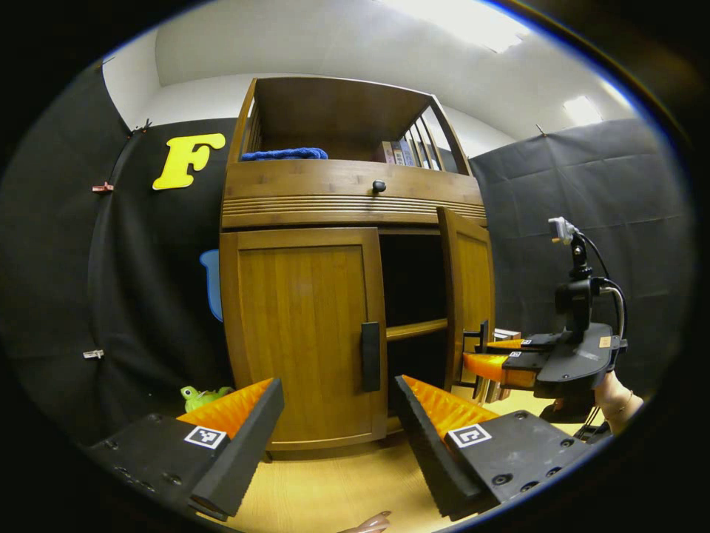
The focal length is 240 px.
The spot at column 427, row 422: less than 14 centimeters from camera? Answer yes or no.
Yes.
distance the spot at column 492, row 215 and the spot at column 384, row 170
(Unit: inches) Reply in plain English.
The direct distance between the spot at column 492, row 215 and the spot at column 384, row 170 works out to 42.7 inches.
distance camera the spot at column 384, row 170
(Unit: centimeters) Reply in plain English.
The depth of the spot at column 384, row 170 is 45.4 centimeters.
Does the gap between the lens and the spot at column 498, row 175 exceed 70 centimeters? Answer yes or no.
Yes.
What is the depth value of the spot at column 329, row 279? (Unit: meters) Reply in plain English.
In camera coordinates, the spot at column 329, row 279 has a depth of 0.406 meters.
